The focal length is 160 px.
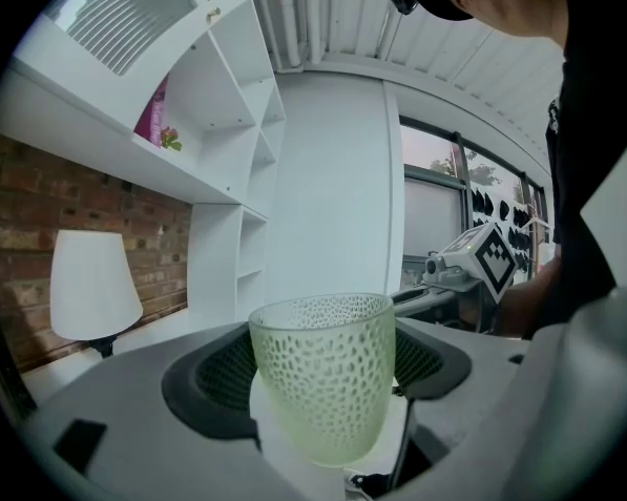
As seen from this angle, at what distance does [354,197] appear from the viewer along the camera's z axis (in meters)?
0.950

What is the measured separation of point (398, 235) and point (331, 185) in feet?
1.778

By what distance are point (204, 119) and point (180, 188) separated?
0.332 m

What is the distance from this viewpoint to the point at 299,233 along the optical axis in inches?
37.12

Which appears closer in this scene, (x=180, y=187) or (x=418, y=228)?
(x=180, y=187)

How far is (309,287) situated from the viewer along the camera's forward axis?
0.945m

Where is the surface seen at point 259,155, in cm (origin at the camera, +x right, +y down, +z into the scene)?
(-27.8, -48.4, 71.9)

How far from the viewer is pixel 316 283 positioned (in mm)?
945

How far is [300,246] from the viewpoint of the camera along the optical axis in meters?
0.943

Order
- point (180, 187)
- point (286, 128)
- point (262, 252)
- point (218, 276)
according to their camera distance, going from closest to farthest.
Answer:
1. point (180, 187)
2. point (218, 276)
3. point (262, 252)
4. point (286, 128)

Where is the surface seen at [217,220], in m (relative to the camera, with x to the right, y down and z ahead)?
(-0.344, -0.108, 0.518)

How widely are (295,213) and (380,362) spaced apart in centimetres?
93.9

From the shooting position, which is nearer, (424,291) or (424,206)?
(424,291)

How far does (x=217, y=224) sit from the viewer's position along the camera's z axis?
518mm

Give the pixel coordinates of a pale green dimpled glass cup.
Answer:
[322, 376]

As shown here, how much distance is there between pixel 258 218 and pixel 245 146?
0.319m

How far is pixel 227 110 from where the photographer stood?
0.402 metres

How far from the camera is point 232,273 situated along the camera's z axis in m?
0.516
